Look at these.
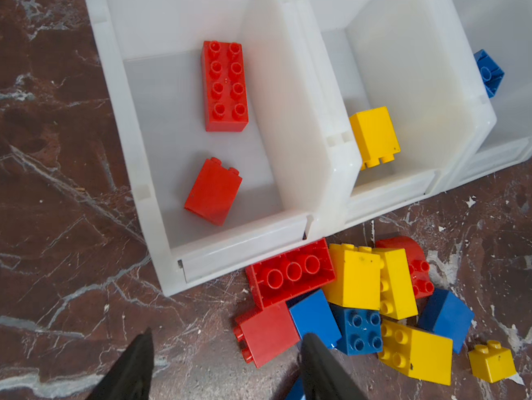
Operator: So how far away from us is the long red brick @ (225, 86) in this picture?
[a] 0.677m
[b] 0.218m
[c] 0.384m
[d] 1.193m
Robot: b
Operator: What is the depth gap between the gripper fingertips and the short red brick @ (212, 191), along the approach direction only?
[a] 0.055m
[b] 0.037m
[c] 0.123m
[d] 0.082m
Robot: c
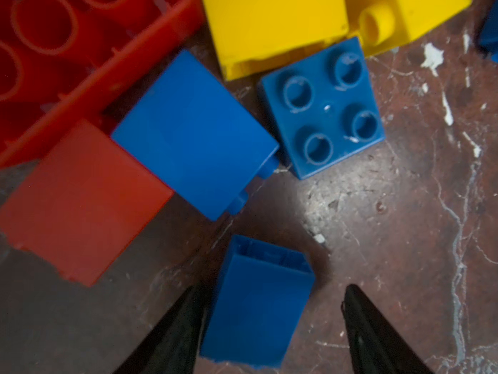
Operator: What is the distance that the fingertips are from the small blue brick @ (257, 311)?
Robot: 0.009m
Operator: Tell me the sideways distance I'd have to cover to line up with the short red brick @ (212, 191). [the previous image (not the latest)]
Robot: 0.009m left
